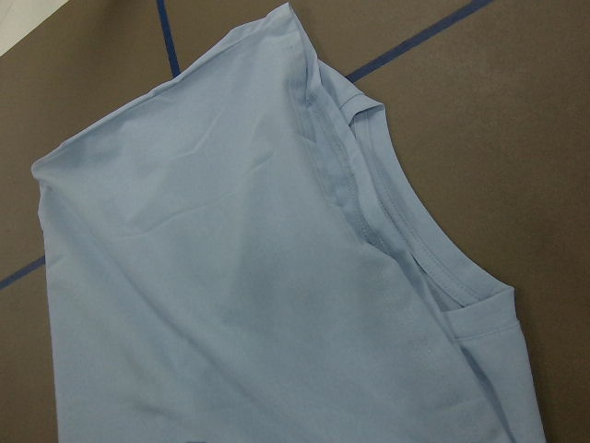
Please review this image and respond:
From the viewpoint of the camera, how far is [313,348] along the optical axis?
0.936ft

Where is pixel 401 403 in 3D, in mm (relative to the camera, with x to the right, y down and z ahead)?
(62, 108, 252)

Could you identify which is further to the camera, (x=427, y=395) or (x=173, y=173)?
(x=173, y=173)

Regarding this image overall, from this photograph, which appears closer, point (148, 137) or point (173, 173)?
point (173, 173)

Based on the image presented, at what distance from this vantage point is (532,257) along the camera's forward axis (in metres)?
0.25

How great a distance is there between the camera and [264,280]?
318mm

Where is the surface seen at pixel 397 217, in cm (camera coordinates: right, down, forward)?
(7.0, -0.2, 29.4)

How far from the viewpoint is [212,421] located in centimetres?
29.8

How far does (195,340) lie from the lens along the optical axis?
1.063 feet

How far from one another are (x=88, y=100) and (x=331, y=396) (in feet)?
1.45

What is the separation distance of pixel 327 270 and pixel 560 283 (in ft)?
0.46

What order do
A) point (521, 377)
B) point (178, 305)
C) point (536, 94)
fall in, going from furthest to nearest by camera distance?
point (178, 305) > point (536, 94) > point (521, 377)

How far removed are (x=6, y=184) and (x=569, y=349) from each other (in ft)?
1.97

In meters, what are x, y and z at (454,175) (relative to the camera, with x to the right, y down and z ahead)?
(0.107, -0.030, 0.286)

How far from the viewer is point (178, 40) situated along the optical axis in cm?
47.3

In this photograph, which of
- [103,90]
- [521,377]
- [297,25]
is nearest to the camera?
[521,377]

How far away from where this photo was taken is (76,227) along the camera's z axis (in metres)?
0.43

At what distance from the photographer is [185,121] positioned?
421mm

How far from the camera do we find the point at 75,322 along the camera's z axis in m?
0.38

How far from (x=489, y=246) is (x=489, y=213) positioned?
22 mm

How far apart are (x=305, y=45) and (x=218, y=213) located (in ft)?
0.56

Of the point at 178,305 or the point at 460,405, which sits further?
the point at 178,305

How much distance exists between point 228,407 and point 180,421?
4.1cm
